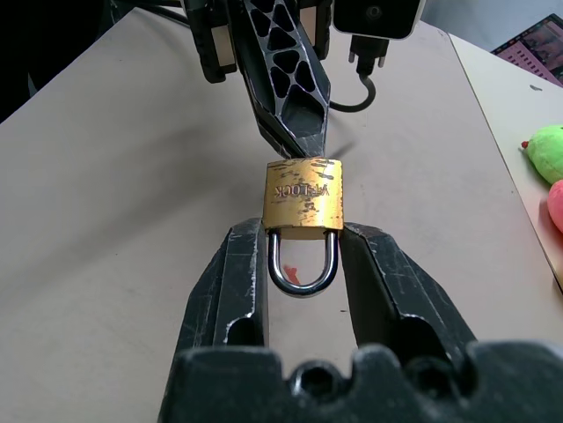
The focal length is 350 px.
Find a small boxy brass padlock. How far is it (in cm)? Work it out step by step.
Location: (303, 207)
Edge pixels: (301, 159), (305, 295)
Apparent size = √((305 - 301)² + (295 - 159)²) = 136 px
Actual size ≈ 4.3 cm
Distance = focal length × actual size / apparent size = 350 × 4.3 / 136 = 11.1 cm
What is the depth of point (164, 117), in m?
0.229
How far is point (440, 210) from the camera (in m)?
0.279
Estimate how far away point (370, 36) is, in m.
0.178
